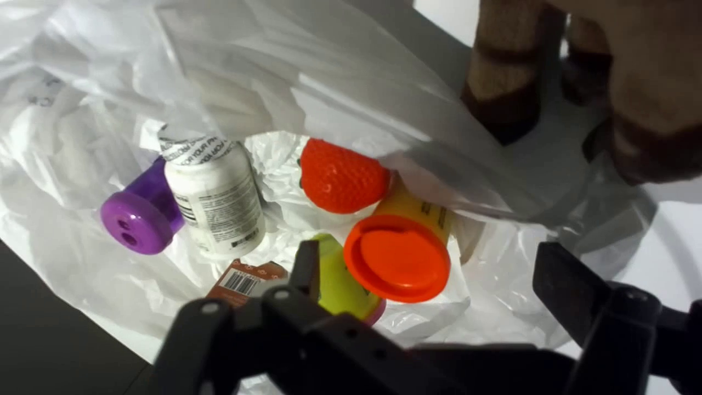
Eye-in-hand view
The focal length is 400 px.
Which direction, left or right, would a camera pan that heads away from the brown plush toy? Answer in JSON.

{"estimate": "left"}

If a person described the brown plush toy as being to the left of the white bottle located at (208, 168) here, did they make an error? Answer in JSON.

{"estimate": "yes"}

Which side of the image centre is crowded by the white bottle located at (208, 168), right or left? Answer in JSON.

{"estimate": "left"}

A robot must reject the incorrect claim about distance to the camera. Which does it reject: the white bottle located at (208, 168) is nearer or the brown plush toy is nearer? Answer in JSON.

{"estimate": "the white bottle is nearer"}

